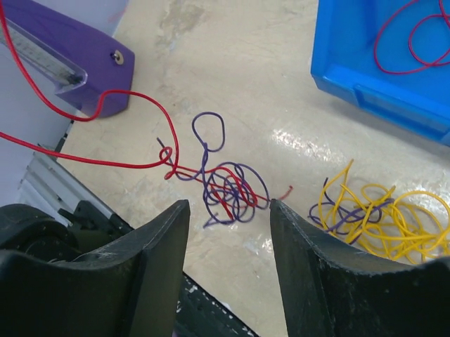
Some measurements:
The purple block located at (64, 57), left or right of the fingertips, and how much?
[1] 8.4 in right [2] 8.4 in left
2
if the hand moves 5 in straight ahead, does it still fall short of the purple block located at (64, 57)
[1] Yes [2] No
1
